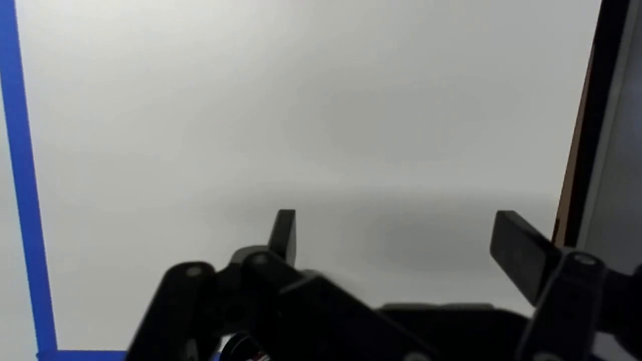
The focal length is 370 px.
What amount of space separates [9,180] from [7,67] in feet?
0.40

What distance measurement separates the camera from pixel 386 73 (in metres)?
0.40

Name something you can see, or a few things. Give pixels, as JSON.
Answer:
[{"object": "cup", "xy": [236, 348]}]

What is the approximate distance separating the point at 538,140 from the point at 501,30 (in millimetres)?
129

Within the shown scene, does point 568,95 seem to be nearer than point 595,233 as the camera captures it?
Yes

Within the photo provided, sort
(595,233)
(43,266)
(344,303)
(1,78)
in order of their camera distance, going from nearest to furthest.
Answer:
(344,303) → (1,78) → (43,266) → (595,233)

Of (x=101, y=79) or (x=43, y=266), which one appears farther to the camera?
(x=43, y=266)

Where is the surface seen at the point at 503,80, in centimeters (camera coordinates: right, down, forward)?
(19.7, -11.1, 40.3)

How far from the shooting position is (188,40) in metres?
0.39

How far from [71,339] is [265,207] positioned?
299mm

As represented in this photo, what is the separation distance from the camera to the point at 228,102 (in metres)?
0.40

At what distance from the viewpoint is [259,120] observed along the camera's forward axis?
0.41m

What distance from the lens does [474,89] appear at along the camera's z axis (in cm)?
40.5

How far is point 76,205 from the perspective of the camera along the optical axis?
16.56 inches

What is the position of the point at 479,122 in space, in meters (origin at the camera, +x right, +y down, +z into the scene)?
(0.175, -0.067, 0.413)

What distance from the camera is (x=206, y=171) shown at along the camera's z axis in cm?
41.6

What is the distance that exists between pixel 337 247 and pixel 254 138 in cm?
16.3

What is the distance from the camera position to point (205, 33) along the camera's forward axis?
384 mm
